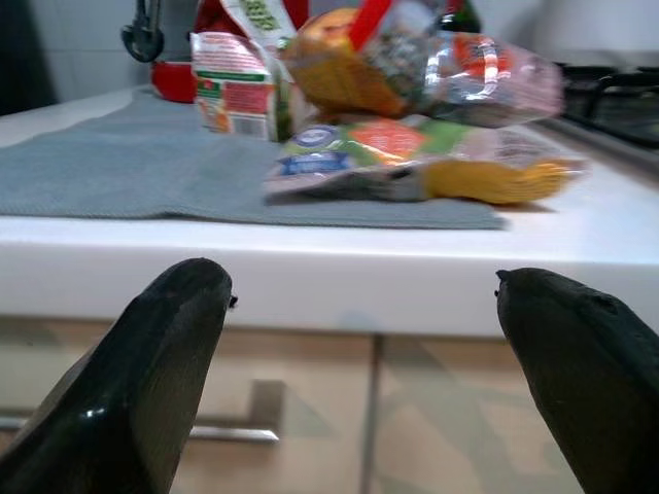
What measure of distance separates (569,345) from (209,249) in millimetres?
117

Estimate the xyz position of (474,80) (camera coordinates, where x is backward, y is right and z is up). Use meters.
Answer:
(-0.199, 0.072, 0.078)

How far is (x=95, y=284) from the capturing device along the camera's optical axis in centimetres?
15.7

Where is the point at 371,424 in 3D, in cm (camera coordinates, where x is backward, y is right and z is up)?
(-20.6, 2.3, -9.1)

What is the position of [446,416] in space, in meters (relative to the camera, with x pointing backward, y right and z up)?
(-0.200, 0.059, -0.085)

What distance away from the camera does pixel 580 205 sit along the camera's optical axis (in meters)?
0.187

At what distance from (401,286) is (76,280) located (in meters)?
0.122

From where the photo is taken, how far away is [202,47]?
276 mm

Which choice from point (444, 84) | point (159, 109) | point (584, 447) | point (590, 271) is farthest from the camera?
point (159, 109)

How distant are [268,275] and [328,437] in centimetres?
10.9

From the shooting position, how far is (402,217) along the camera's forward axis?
16.6 cm

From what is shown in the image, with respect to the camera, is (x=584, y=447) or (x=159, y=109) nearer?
(x=584, y=447)

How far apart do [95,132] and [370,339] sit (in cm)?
25.3

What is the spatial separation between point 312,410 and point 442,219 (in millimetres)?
112

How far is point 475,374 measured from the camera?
0.187m

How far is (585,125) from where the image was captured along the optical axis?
12.24 inches

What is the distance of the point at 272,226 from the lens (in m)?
0.163

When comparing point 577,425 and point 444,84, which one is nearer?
point 577,425

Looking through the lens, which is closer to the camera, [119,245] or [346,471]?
[119,245]

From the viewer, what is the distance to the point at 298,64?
0.193 m

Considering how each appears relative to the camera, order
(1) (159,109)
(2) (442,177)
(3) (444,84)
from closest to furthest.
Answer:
(2) (442,177)
(3) (444,84)
(1) (159,109)

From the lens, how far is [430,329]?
15.7cm

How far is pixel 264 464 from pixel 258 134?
203 mm
